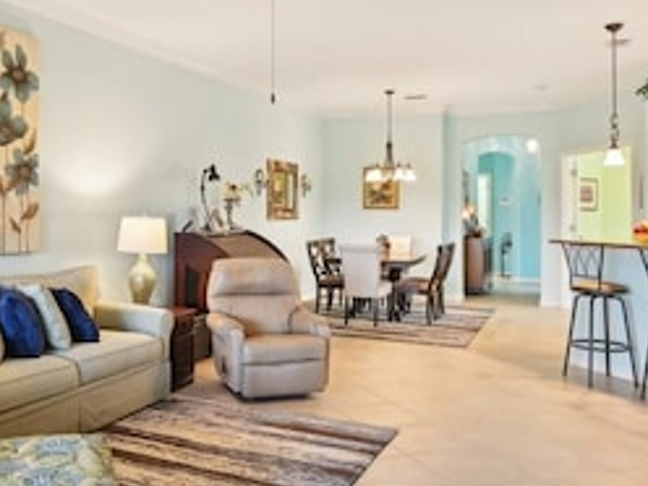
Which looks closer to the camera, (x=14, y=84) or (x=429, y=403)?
(x=14, y=84)

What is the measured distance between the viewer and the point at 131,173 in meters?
5.51

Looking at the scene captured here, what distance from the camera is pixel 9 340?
3516mm

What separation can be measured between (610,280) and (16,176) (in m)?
4.63

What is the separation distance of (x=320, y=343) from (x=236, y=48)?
9.13 ft

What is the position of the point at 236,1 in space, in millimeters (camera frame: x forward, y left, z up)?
(4585, 643, 1697)

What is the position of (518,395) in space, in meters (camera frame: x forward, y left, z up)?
(5.24, -1.31, -1.07)

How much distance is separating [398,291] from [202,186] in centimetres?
282

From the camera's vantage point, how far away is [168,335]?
4579mm

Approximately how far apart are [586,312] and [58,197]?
4464 mm

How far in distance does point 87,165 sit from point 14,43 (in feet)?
3.79

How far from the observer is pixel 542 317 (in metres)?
8.95

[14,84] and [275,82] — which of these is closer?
[14,84]

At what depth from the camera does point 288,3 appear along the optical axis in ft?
15.5

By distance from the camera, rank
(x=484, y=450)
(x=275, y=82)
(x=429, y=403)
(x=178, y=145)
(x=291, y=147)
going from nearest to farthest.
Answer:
(x=484, y=450), (x=429, y=403), (x=178, y=145), (x=275, y=82), (x=291, y=147)

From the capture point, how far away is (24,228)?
4.26 m

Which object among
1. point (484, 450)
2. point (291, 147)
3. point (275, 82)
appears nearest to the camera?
point (484, 450)

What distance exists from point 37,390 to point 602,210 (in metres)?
7.28

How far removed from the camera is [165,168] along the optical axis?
19.8 feet

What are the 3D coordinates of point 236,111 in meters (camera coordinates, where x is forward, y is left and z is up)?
(7.50, 1.05, 1.51)

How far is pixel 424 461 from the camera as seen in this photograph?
382 centimetres

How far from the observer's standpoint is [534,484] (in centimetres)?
360
